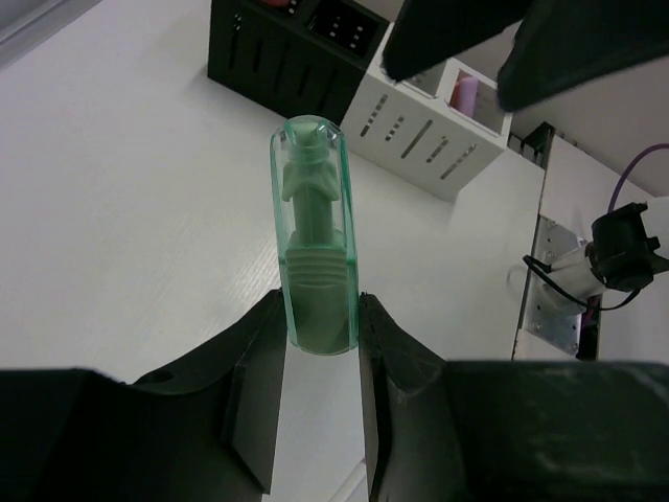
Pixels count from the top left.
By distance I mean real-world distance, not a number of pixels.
Between the spot at 306,390 and the spot at 295,471, the distance is 0.075 meters.
Seen from the camera, the spot at 319,417 lies at a depth of 0.418 meters.
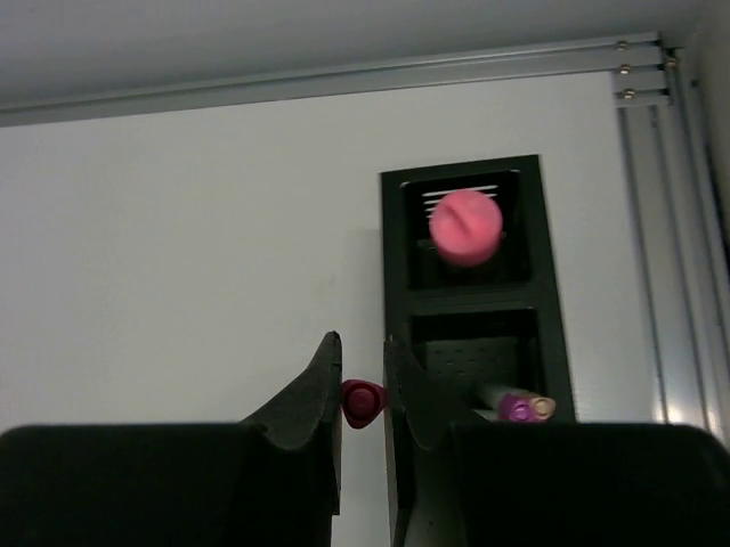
Between the spot at 495,254 and the spot at 268,430, the distance is 0.242 meters.
Seen from the camera, the spot at 189,128 lies at a depth of 0.516 meters.
